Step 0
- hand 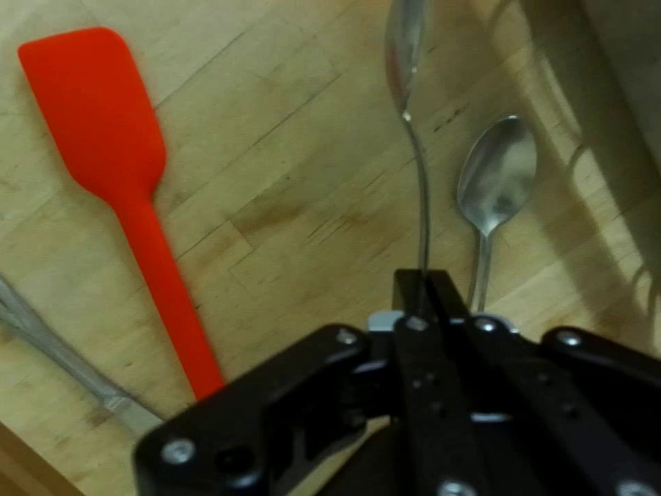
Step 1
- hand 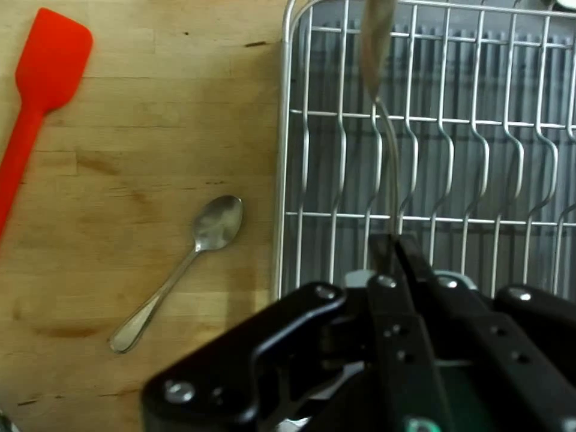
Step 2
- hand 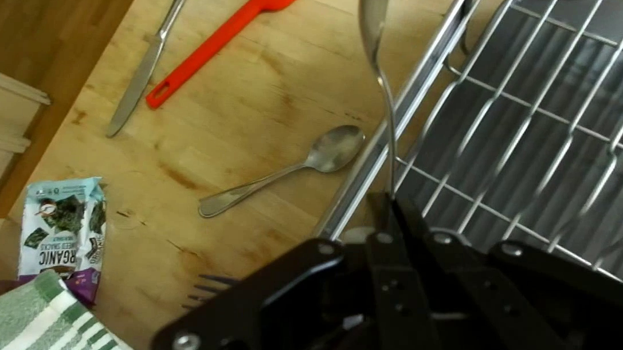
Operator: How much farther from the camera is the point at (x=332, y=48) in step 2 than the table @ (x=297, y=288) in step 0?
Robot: 5.8 in.
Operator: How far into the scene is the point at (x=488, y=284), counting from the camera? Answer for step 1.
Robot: Roughly 16.0 in.
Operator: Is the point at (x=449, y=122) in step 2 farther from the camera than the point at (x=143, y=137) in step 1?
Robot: Nope.
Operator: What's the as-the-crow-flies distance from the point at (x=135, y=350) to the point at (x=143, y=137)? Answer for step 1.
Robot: Roughly 8.3 in.
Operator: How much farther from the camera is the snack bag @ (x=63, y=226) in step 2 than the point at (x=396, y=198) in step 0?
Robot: 6.4 in.
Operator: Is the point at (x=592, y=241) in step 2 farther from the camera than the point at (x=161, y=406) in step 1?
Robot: Yep.
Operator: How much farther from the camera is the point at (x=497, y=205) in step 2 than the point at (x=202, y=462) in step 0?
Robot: 9.9 in.
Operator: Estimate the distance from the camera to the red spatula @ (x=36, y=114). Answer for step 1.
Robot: Roughly 16.6 in.
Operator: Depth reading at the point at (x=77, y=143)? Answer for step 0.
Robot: Roughly 10.5 in.
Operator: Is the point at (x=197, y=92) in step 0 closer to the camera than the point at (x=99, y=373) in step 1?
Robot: Yep.
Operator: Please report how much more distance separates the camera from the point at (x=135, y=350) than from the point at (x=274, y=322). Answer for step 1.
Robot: Roughly 13.2 in.
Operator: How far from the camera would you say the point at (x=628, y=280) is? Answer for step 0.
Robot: Roughly 12.2 in.
